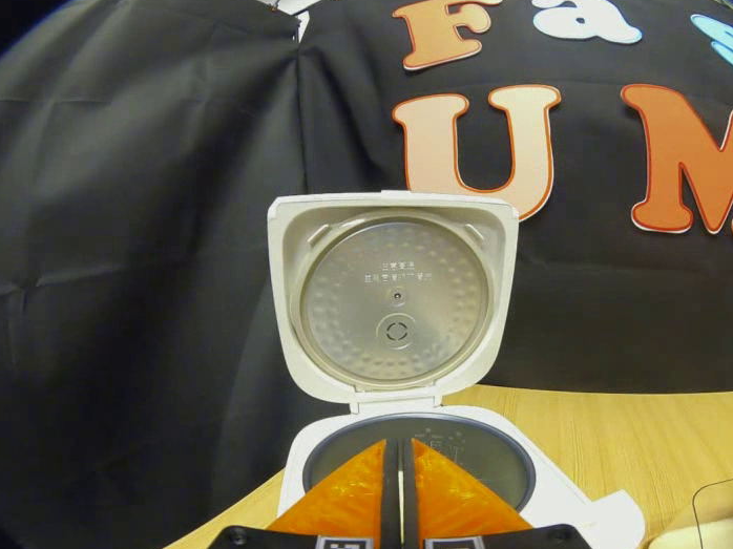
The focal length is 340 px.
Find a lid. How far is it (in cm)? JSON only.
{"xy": [391, 259], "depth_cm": 31.7}
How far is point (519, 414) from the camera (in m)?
0.575
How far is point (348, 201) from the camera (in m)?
0.280
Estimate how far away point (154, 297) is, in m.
0.513
